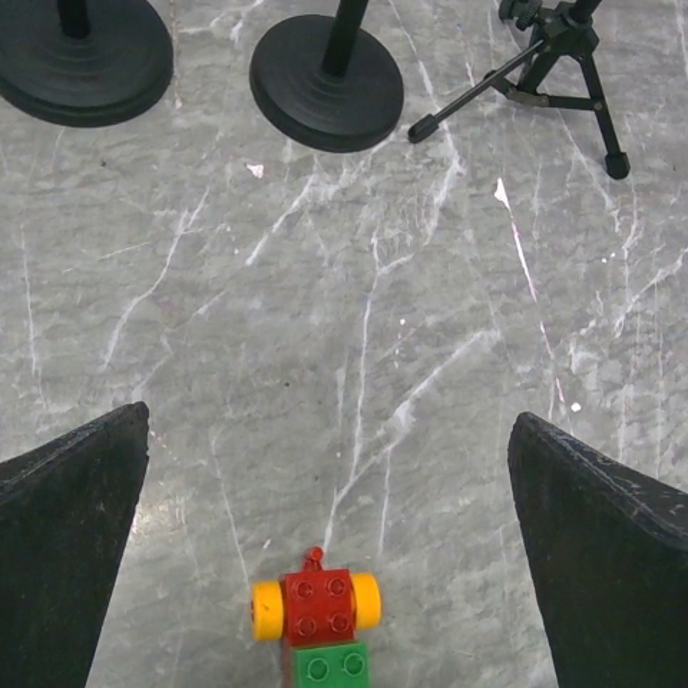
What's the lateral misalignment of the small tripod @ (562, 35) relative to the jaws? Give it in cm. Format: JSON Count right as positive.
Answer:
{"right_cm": 14.2}
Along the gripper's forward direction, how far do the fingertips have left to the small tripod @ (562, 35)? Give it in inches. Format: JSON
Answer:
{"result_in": 13.3}
